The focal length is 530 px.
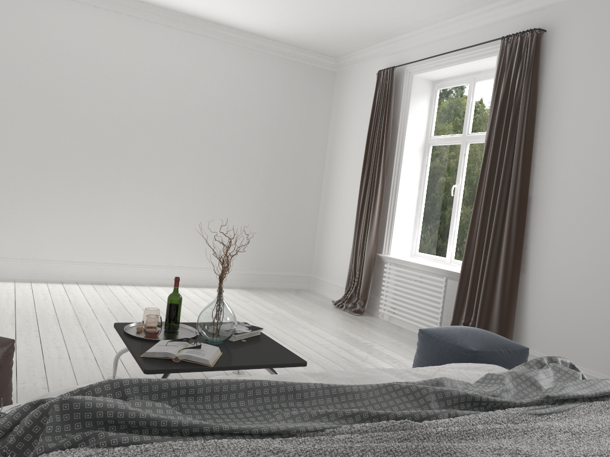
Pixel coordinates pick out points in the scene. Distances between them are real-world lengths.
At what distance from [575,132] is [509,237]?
0.91m

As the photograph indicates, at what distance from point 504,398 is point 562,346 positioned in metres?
2.46

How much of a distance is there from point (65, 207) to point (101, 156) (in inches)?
25.6

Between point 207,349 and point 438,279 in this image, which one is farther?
point 438,279

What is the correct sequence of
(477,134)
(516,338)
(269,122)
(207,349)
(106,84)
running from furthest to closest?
(269,122), (106,84), (477,134), (516,338), (207,349)

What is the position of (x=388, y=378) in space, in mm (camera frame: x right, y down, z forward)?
(292, 523, 1843)

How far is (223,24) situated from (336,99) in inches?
67.4

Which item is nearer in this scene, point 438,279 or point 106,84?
point 438,279

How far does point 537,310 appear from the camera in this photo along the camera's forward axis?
4032mm

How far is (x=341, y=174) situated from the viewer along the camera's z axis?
6602 mm

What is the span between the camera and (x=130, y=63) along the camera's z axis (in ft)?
18.6

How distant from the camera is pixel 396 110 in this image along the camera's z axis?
5.74 m

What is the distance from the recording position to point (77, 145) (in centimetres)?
550

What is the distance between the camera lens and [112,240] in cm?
577

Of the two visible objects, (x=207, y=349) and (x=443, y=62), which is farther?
(x=443, y=62)

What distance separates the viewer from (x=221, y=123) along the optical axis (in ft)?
20.4

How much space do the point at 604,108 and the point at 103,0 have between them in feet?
15.7

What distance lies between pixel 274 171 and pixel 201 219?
3.66 feet

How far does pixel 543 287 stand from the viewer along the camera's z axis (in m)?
4.00

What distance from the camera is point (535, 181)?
4143 millimetres

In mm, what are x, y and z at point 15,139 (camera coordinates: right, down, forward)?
(-2863, -882, 5230)

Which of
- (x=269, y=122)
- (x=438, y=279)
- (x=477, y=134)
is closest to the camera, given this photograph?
(x=438, y=279)

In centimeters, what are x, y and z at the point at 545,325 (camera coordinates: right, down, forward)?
(180, 73, 396)
